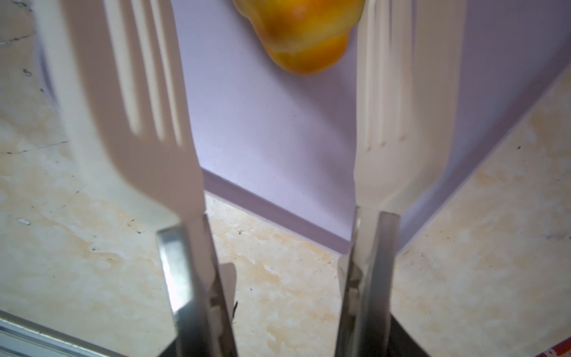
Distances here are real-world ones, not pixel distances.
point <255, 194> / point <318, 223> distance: 5.8 cm
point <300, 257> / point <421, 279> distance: 13.2 cm
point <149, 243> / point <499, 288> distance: 36.2 cm
